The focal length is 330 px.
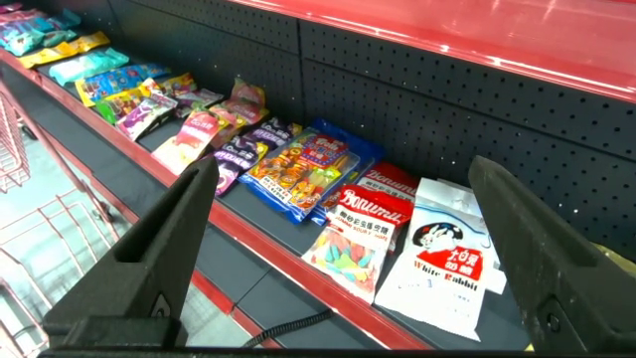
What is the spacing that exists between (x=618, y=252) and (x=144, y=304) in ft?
2.179

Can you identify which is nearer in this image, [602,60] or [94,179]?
[602,60]

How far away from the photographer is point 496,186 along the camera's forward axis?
0.360ft

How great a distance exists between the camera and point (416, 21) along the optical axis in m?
0.177

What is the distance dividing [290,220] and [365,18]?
1.393 feet

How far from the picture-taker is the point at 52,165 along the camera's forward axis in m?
1.528

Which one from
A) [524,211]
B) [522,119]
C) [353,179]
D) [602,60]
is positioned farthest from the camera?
[353,179]

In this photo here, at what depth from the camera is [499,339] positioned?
436mm

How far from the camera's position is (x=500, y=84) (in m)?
0.472

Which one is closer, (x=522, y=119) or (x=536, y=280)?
(x=536, y=280)

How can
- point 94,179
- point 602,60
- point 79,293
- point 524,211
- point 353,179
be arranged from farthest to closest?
point 94,179 → point 353,179 → point 602,60 → point 524,211 → point 79,293

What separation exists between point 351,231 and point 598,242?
0.388 meters

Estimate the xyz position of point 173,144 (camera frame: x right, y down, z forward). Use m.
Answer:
(-0.320, -0.077, 0.728)

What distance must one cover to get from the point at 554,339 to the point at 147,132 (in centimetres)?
85.9

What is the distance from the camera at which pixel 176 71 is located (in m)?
1.044

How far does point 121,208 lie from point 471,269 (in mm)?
1191

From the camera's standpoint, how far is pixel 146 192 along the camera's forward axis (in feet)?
3.926

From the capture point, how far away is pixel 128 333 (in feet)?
0.203

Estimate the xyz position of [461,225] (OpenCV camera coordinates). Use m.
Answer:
(0.217, 0.069, 0.495)

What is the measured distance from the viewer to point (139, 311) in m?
0.071

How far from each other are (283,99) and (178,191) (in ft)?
2.387

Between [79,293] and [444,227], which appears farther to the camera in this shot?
[444,227]

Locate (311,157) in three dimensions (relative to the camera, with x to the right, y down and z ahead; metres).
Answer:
(-0.012, -0.043, 0.648)
